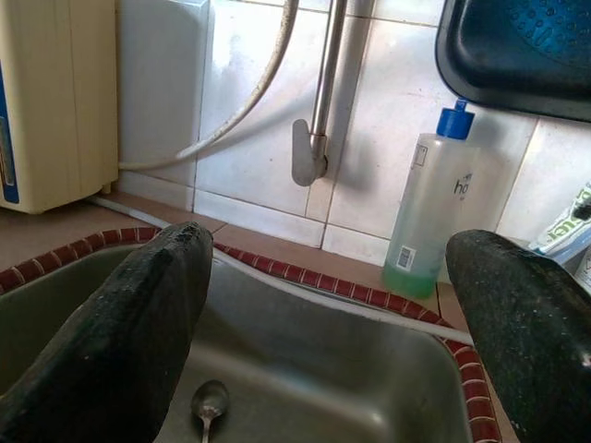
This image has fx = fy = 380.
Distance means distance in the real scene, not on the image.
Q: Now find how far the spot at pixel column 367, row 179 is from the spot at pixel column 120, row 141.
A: 36.2 cm.
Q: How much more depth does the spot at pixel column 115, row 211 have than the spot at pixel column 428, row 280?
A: 8.1 cm.
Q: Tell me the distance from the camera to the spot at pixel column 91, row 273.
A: 41.6 cm.
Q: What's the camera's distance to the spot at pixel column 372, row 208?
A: 46.9 cm.
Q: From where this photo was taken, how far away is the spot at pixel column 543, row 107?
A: 35.3 cm.
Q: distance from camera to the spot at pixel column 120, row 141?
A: 54.0 cm.
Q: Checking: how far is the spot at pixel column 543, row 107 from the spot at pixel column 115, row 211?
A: 51.4 cm.
